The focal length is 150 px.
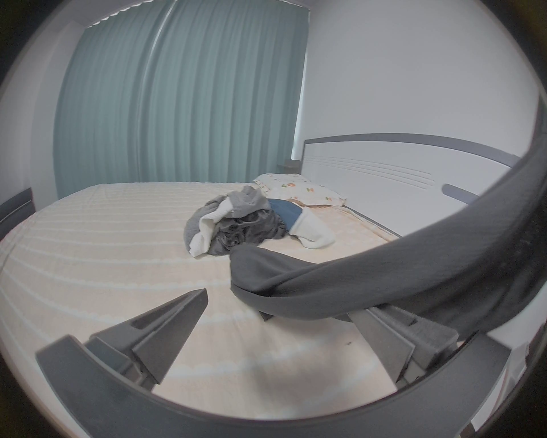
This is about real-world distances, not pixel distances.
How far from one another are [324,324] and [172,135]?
179.9 centimetres

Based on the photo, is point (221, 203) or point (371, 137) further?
point (371, 137)

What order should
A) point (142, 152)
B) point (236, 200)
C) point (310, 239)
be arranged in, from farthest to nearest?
point (142, 152) > point (310, 239) > point (236, 200)

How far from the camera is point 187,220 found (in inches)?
19.13

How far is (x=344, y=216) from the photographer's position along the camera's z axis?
29.10 inches

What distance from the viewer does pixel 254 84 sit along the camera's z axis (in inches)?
47.49

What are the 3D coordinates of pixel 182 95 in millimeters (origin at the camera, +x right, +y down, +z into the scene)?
(-892, -1230, 1055)

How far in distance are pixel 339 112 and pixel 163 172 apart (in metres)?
1.713

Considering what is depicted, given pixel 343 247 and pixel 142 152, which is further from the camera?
pixel 142 152

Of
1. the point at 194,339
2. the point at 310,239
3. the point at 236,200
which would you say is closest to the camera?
the point at 194,339

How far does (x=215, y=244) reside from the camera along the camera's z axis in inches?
13.25

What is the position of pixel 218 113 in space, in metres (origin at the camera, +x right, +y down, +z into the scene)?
(-0.540, -1.066, 1.246)

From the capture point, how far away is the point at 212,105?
1192mm

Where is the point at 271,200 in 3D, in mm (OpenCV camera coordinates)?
(-4, -61, 503)

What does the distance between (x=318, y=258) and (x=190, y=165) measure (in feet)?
5.085

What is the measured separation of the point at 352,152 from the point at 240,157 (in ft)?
3.723

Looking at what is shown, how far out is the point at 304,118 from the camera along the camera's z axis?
1.314 m

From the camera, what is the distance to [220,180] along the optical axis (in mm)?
1537

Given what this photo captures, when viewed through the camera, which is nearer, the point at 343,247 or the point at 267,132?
the point at 343,247

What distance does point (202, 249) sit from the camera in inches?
12.73

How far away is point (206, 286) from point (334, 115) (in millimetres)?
1230

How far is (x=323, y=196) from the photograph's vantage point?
0.834m

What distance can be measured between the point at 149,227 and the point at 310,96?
1.648 m
